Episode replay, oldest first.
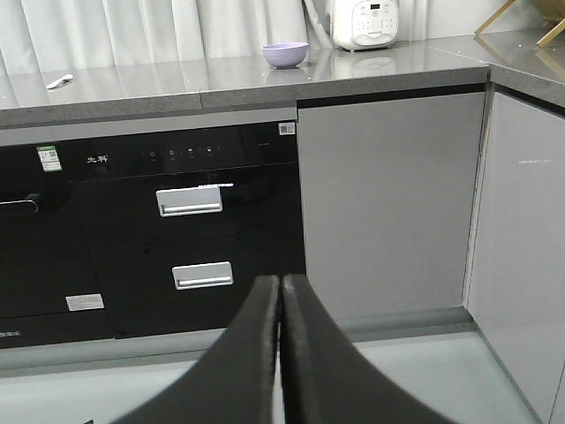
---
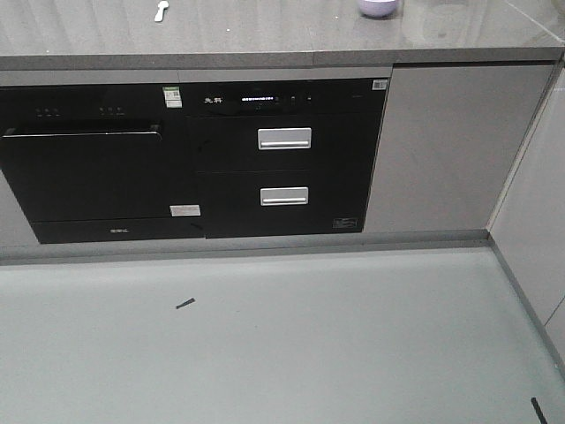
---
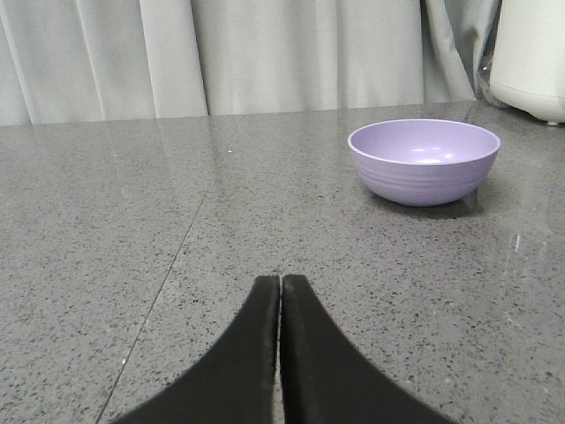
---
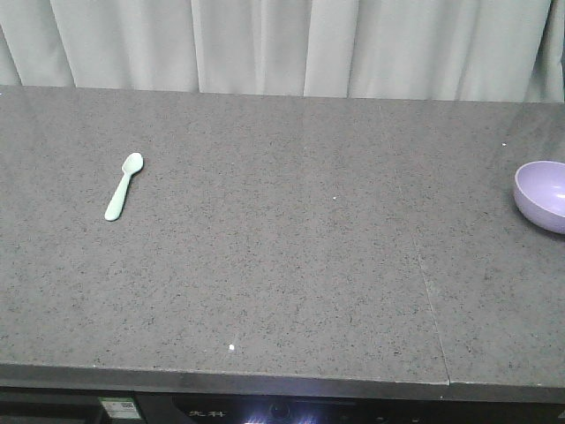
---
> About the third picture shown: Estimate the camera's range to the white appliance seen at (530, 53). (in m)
0.60
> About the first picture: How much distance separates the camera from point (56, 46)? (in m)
1.60
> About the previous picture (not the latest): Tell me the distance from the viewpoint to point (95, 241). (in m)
0.40
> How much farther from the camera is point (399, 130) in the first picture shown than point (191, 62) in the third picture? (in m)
0.35
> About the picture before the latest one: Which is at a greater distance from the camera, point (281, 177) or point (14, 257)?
point (281, 177)
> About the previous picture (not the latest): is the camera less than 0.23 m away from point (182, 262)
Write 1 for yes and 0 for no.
0
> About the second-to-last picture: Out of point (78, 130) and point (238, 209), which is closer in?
point (238, 209)
